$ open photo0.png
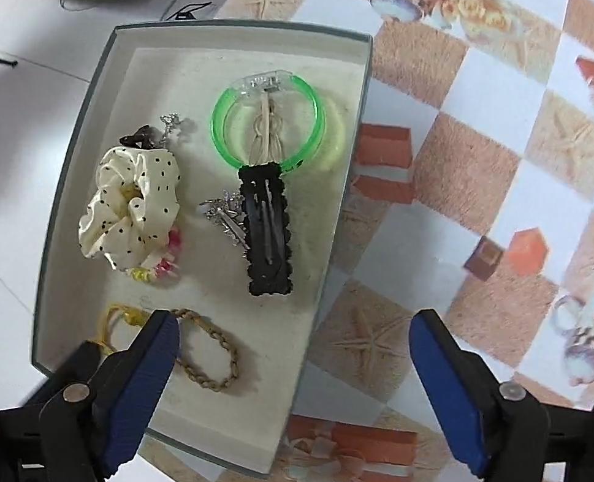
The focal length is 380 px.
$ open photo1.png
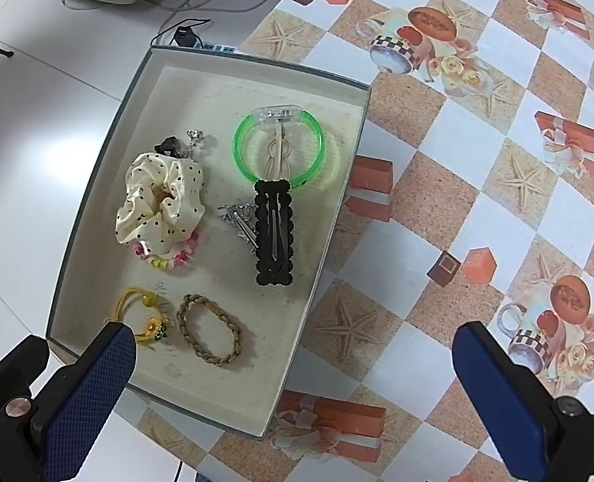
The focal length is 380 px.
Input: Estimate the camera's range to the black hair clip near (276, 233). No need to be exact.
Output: 29 cm
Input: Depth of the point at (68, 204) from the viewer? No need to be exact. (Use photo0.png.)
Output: 26 cm
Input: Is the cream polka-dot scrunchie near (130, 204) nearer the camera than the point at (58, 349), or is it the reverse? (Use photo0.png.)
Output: the cream polka-dot scrunchie near (130, 204)
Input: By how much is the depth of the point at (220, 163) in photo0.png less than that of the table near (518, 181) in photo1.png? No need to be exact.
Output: 4 cm
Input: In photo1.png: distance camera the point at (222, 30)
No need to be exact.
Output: 97 cm
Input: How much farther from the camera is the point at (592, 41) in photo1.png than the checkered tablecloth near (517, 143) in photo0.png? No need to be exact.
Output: 8 cm
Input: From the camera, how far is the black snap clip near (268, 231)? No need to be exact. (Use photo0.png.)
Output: 23 cm
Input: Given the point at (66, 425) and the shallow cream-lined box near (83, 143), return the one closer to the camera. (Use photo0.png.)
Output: the point at (66, 425)
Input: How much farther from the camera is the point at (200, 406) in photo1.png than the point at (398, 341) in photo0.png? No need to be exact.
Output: 5 cm
